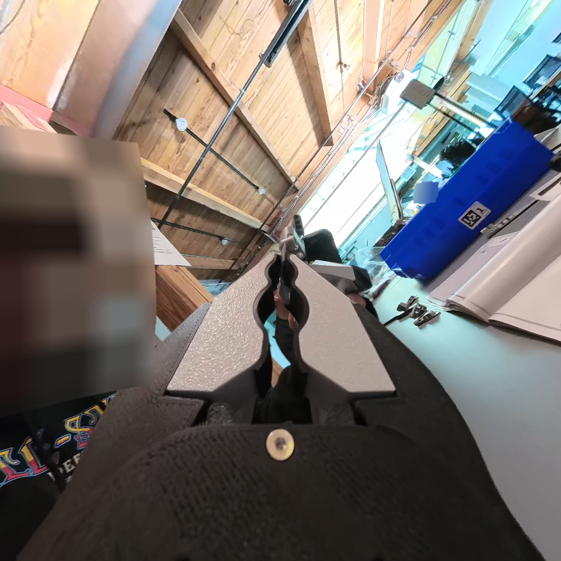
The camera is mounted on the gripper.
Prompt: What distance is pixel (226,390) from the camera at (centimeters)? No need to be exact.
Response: 7 centimeters.

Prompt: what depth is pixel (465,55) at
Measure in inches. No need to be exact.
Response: 191 inches.

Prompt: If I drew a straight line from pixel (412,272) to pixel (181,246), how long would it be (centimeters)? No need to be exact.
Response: 425 centimeters.

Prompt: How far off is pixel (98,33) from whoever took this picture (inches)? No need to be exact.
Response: 54 inches.

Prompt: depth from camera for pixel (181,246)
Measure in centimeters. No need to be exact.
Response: 415 centimeters.

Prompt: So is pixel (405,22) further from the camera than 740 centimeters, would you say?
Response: No.

